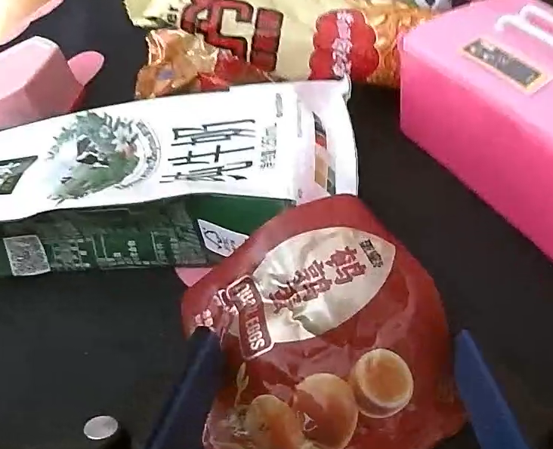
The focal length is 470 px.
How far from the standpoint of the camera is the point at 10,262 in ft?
0.503

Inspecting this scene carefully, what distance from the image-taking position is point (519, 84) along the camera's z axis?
11.9 cm

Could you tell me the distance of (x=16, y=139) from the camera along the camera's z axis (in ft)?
0.548

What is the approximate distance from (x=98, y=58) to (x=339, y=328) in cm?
22.9

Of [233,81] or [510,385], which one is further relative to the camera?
[233,81]

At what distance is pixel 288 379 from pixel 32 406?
0.303 feet

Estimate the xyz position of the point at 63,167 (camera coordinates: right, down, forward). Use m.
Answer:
(-0.075, -0.019, 0.150)

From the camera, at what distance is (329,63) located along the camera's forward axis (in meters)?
0.167

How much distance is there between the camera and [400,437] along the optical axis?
0.099 metres

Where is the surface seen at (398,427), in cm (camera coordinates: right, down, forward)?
(2.7, 4.8, 9.9)

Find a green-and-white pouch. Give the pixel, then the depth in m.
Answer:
[156, 180], 0.138 m

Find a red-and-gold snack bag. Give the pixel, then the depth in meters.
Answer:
[262, 29], 0.164 meters

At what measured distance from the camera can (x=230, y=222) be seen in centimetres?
13.2

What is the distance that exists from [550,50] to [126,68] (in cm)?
20.9

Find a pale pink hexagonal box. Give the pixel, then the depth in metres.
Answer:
(13,82), 0.194 metres

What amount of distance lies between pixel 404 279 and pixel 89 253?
0.340 ft

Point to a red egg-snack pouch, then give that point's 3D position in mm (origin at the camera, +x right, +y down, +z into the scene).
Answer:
(330,354), at (12, 29, 101)

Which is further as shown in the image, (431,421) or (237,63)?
(237,63)

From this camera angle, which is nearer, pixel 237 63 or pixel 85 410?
pixel 85 410

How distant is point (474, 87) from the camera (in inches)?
4.93

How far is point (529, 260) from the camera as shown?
0.135 metres
